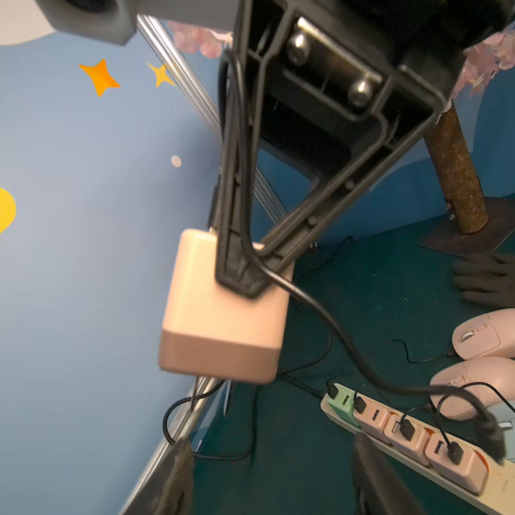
(1) Would it be wrong to say the gripper is to the left of the white power strip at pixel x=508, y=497 in the wrist camera image?
(A) yes
(B) no
Solution: B
(2) Seen from the camera, to align the gripper with the pink mouse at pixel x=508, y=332, should I move the gripper left or right?
(A) right
(B) left
Solution: A
